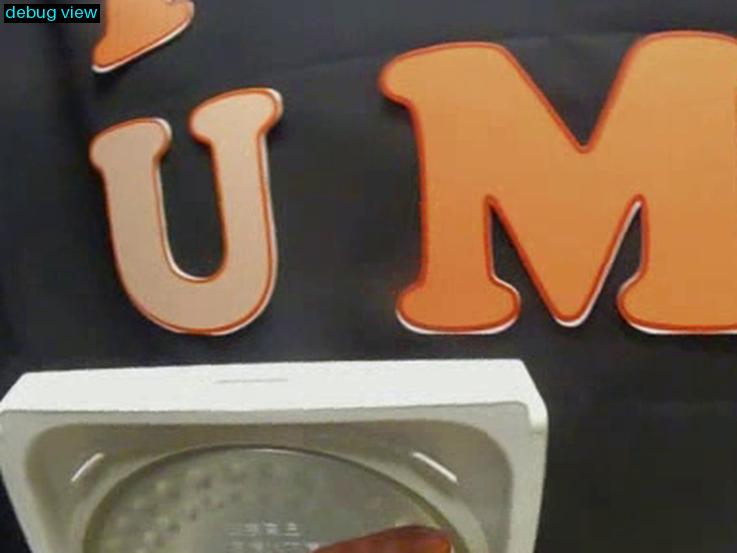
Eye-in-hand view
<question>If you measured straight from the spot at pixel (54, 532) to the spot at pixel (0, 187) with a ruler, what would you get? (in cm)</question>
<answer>approx. 74.5 centimetres</answer>
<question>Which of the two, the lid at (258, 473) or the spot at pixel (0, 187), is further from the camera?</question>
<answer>the spot at pixel (0, 187)</answer>
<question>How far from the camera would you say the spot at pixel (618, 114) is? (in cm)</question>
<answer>approx. 49.8 centimetres</answer>
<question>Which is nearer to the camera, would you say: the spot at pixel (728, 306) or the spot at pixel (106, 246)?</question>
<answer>the spot at pixel (728, 306)</answer>
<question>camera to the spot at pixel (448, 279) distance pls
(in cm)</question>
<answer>approx. 56.4 centimetres</answer>
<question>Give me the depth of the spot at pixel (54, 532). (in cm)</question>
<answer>approx. 21.7 centimetres</answer>
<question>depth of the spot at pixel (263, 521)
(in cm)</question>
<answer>approx. 22.8 centimetres</answer>
